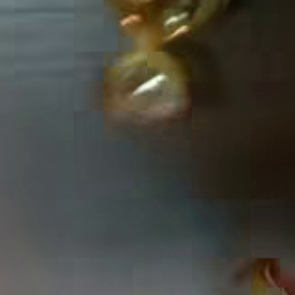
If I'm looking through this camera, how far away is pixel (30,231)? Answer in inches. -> 5.3 inches.
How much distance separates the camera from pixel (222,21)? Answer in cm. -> 11.4 centimetres.
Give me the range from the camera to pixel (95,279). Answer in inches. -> 5.4 inches.
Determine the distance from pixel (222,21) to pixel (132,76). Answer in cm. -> 2.0 centimetres.
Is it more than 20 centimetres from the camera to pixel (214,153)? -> No.
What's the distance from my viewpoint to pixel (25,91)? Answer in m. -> 0.124 metres.
